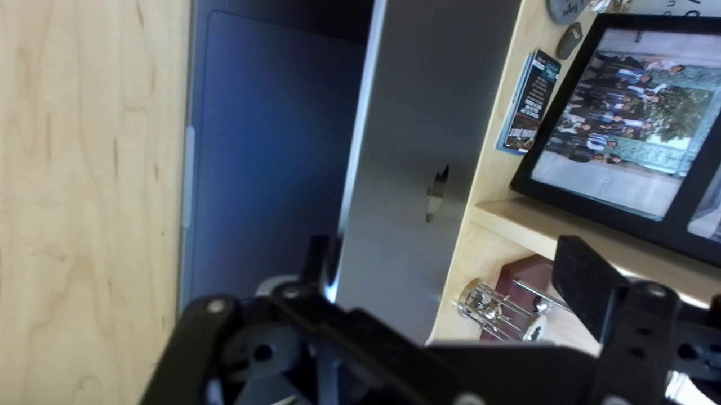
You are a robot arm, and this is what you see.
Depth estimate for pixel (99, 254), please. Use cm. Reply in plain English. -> In camera coordinates, pixel (99, 254) has a depth of 20.2 cm.
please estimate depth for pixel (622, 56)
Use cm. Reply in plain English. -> Pixel (622, 56) sits 37.7 cm from the camera.
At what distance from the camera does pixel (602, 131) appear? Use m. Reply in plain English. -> The distance from the camera to pixel (602, 131) is 0.370 m.
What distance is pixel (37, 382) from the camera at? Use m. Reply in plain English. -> From the viewpoint of this photo, pixel (37, 382) is 0.204 m away.
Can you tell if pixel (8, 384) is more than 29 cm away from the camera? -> no
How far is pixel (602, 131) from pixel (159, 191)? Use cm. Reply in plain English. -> Measured point to point, pixel (602, 131) and pixel (159, 191) are 36.0 cm apart.
